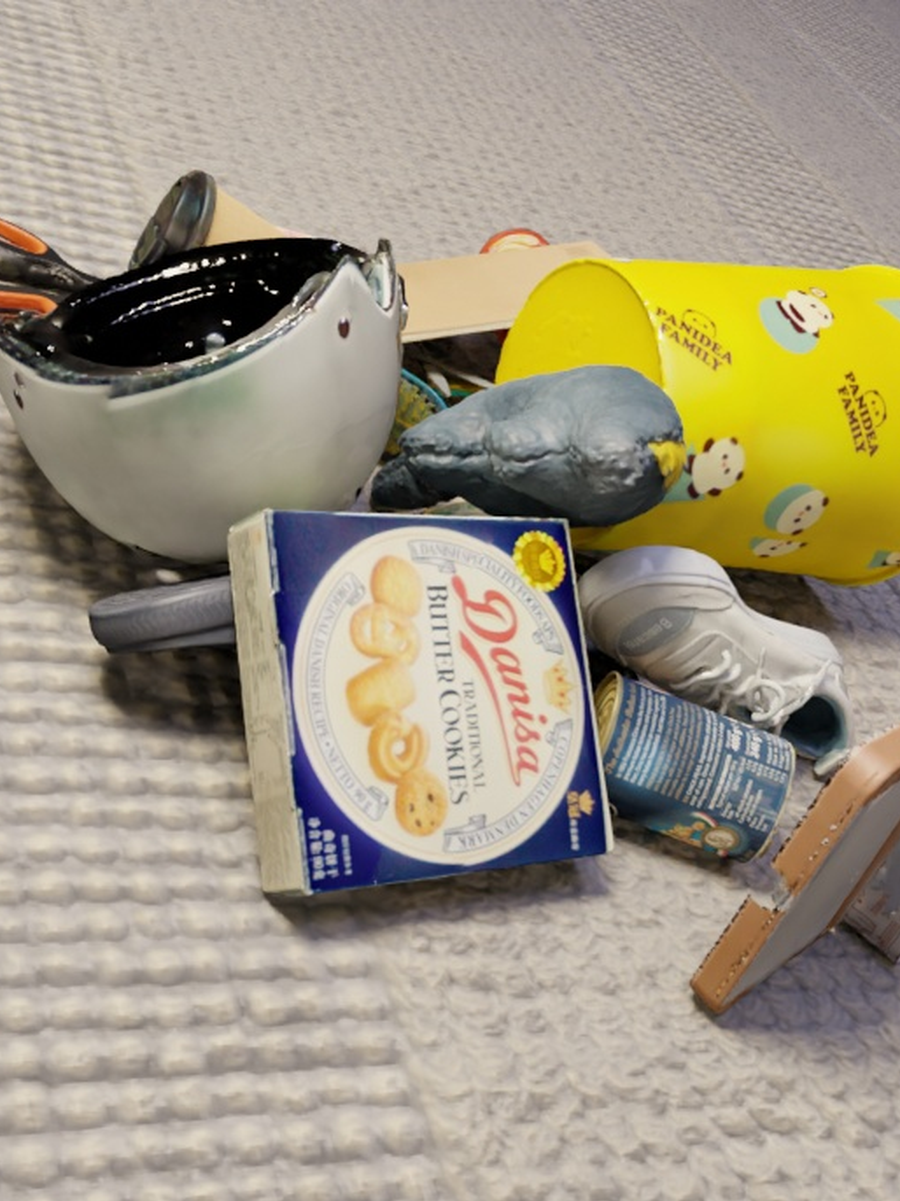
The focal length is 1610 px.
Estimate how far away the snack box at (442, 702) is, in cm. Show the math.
Edge pixels: (242, 702), (592, 702)
Real size across the line of sight ~ 17.4 cm
Size in the image = 592 - 242 = 350 px
Distance from the camera = focal length * real size / size in the image = 1610 * 17.4 / 350 = 80.0 cm
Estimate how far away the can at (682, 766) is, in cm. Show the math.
Edge pixels: (594, 703), (790, 784)
Real size across the line of sight ~ 11.8 cm
Size in the image = sqrt((790 - 594)**2 + (784 - 703)**2) = 212 px
Distance from the camera = focal length * real size / size in the image = 1610 * 11.8 / 212 = 89.6 cm
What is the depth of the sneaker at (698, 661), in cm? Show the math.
Edge pixels: (580, 577), (852, 731)
Real size across the line of sight ~ 18.4 cm
Size in the image = sqrt((852 - 580)**2 + (731 - 577)**2) = 313 px
Distance from the camera = focal length * real size / size in the image = 1610 * 18.4 / 313 = 94.6 cm
